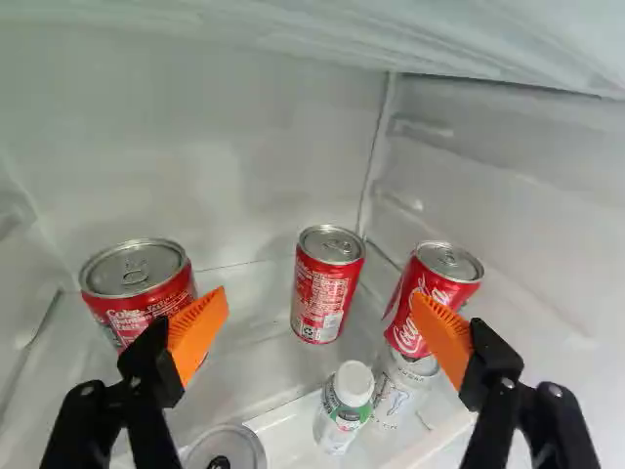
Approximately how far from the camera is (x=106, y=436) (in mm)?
97

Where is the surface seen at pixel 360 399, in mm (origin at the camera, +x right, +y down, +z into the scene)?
(35, 139, 215)

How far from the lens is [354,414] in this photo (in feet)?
0.728

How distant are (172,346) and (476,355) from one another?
0.154m

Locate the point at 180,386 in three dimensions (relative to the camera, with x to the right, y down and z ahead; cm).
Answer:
(-7.3, 7.1, 12.0)

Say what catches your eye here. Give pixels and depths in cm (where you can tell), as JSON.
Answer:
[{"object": "red can", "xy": [115, 293]}, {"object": "silver-topped can", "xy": [225, 451]}, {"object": "small bottle", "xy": [344, 405], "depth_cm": 22.1}, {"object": "pale can", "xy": [399, 390]}, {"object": "tilted can", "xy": [427, 289]}]

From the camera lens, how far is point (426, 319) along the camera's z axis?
0.531ft

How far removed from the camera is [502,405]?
0.313 ft

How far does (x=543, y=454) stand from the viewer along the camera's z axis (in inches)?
3.49

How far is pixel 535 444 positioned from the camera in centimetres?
9.8

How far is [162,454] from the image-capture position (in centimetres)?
7.8

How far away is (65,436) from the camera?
0.078 m
